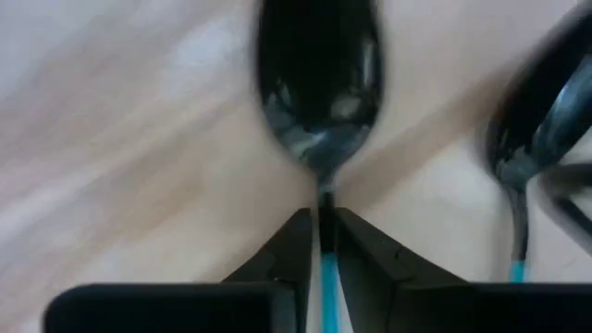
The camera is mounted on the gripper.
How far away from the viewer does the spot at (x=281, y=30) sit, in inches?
3.6in
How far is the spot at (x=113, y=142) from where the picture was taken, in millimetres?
97mm
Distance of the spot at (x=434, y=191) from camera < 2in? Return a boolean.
False
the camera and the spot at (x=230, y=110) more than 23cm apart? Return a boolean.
False
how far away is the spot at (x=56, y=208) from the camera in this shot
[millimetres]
99mm
